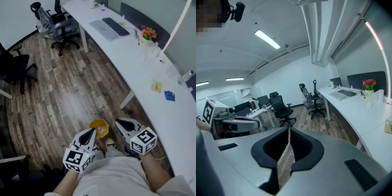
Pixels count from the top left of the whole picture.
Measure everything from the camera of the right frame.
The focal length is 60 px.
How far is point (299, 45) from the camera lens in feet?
8.787

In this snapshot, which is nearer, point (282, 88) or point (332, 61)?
point (332, 61)

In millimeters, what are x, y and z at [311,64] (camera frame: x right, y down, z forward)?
(942, -1730, 2742)

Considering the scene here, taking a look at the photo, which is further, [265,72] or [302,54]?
[265,72]

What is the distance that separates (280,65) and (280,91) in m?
1.632

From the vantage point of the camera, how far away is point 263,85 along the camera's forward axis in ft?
12.319

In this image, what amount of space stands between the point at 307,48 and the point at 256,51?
267.2 centimetres

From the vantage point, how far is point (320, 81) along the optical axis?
278.1 centimetres

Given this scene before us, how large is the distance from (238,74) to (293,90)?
416.6cm

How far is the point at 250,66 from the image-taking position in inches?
119.68

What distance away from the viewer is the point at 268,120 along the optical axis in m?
2.594

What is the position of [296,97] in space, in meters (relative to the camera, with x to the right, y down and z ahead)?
(0.144, -0.054, 3.328)

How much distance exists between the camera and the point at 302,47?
2666 millimetres

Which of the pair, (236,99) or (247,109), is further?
(236,99)

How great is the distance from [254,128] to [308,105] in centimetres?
174.3

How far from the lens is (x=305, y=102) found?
181.7 cm

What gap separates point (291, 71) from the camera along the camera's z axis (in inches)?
121.83
